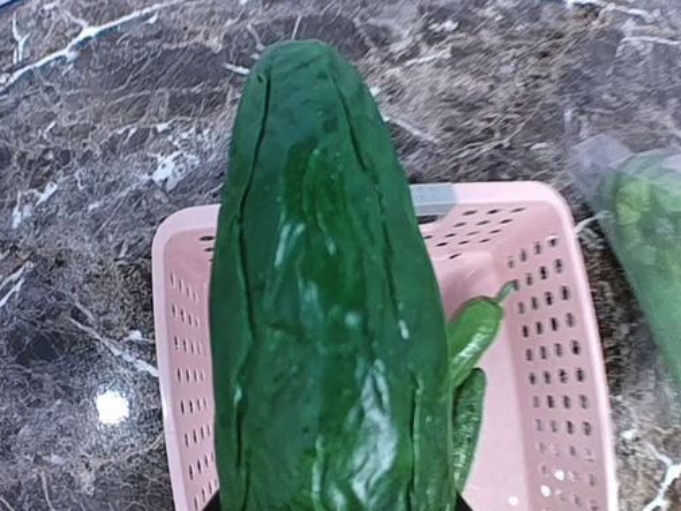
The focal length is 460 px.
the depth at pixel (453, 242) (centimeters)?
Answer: around 27.6 cm
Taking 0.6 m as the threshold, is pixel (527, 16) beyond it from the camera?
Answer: no
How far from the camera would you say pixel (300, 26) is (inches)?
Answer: around 13.4 in
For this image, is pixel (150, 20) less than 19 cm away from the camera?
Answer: no
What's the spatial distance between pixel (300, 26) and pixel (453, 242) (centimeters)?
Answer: around 21.2 cm
